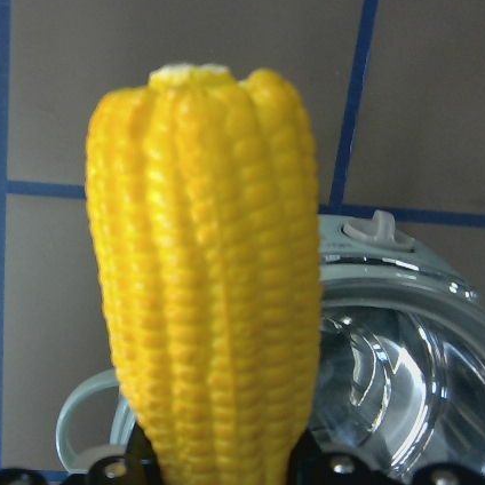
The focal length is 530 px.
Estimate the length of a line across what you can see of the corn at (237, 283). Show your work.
Physical span ≈ 5.0 cm
Endpoints: (102, 288), (318, 281)
Span in the image = √((318 − 102)² + (288 − 281)²) = 216 px
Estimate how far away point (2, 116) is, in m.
0.361
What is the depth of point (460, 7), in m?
0.356
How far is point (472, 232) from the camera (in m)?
0.396
